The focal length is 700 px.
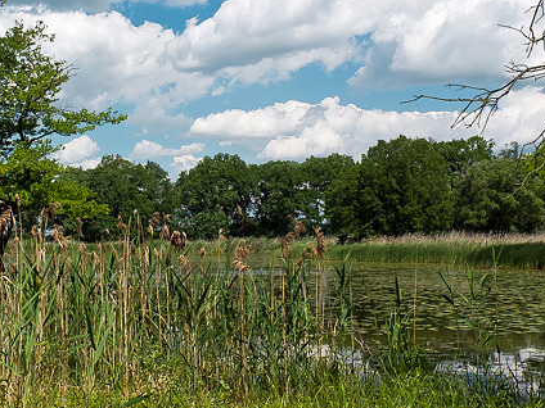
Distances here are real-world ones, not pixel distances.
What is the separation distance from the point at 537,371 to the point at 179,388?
4.61 m

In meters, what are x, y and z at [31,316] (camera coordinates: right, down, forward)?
(-1.94, 0.91, 5.50)

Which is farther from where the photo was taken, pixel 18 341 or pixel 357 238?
pixel 357 238

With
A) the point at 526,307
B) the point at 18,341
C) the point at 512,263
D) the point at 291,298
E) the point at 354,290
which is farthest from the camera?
the point at 512,263

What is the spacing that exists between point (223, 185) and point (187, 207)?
4.34 m

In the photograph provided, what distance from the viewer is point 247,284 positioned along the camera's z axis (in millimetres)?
7034

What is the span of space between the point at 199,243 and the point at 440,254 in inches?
839

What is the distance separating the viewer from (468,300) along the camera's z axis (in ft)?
21.8

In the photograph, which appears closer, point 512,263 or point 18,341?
point 18,341

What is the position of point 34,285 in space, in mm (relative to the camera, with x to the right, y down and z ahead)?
(-1990, 691, 5703)

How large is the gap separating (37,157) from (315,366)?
19.4 m

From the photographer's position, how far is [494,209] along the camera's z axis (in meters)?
50.9

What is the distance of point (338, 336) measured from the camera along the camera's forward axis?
6.91 metres

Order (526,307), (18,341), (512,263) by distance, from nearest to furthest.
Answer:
1. (18,341)
2. (526,307)
3. (512,263)

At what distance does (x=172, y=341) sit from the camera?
20.3 ft

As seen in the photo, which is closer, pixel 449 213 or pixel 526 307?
pixel 526 307

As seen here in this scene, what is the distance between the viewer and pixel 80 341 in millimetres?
6161

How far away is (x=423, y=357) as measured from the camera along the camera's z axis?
25.7ft

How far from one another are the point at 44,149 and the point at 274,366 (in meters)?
19.9

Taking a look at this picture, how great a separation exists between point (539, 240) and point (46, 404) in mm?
27000

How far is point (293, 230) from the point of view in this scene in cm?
609

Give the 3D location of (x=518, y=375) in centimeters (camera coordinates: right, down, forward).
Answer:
(249, 176, 811)

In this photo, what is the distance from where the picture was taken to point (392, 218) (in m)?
50.3
